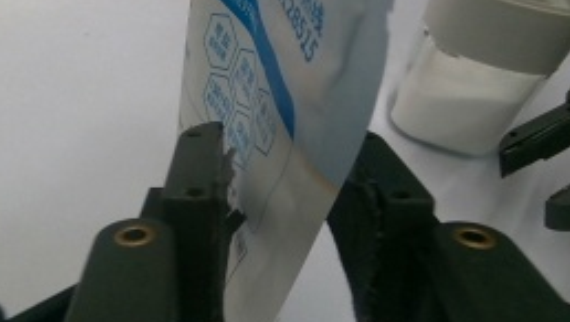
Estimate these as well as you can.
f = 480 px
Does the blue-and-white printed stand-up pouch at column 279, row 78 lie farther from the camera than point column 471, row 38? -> no
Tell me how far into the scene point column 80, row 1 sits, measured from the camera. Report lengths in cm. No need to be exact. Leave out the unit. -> 36
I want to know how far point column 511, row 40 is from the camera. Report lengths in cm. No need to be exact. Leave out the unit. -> 25
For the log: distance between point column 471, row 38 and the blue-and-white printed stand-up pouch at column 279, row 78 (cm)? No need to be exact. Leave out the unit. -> 20
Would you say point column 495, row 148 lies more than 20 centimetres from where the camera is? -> yes
